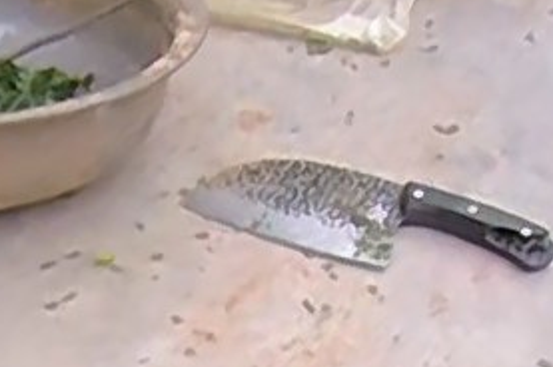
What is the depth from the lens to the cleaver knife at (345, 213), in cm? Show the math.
Opposite edges: (196, 183), (552, 259)
Actual span parallel to the image plane ≈ 25.3 cm
Span in pixels = √((552 − 196)² + (259 − 183)²) = 364 px
Focal length ≈ 1140 px
Depth = focal length × actual span / span in pixels = 1140 × 25.3 / 364 = 79.2 cm
